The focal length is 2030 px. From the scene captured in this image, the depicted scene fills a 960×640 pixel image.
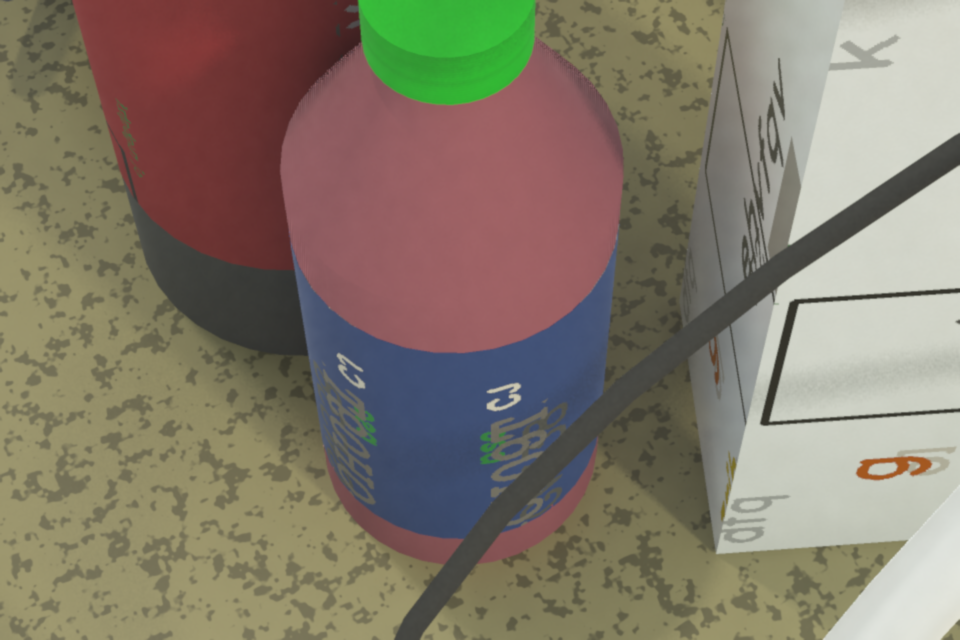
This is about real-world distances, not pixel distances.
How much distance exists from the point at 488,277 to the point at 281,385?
139 mm

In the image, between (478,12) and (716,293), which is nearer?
(478,12)

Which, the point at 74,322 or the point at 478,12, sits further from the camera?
the point at 74,322

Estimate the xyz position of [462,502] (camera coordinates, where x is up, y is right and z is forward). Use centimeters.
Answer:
(-4.0, -0.4, 43.9)

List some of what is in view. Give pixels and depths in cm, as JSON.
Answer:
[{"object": "bottle", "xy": [452, 267], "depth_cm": 36.4}]

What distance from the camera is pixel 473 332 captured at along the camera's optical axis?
377 mm

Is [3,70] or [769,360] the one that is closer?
[769,360]

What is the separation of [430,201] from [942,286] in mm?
95

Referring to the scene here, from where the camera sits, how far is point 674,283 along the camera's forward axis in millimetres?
507

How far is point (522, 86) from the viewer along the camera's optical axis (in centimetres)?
35.5

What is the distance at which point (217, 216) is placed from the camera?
1.468 feet

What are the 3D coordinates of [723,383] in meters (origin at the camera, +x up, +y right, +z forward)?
(-0.014, 0.053, 0.440)

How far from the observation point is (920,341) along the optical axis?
388 millimetres

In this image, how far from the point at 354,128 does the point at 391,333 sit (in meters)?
0.042

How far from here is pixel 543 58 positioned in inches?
14.34

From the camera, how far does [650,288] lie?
50.6cm

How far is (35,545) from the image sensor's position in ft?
1.549

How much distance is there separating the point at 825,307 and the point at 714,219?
0.067m
